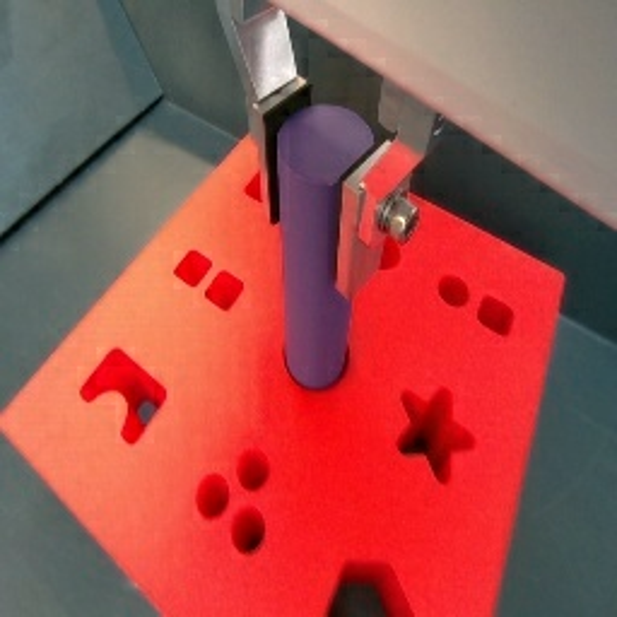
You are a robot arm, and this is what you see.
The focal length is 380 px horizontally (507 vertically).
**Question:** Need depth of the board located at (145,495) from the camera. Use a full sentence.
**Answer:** The range from the camera to the board located at (145,495) is 170 mm.

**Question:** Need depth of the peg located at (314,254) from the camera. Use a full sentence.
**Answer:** The range from the camera to the peg located at (314,254) is 137 mm.

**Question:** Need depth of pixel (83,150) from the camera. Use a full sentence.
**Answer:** The range from the camera to pixel (83,150) is 339 mm.

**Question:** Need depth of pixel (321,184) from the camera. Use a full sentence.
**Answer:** The range from the camera to pixel (321,184) is 117 mm.

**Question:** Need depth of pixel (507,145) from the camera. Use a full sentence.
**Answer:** The range from the camera to pixel (507,145) is 68 mm.

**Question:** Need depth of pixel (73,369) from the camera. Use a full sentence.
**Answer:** The range from the camera to pixel (73,369) is 198 mm.

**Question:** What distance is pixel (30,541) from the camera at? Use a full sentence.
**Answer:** The depth of pixel (30,541) is 208 mm.

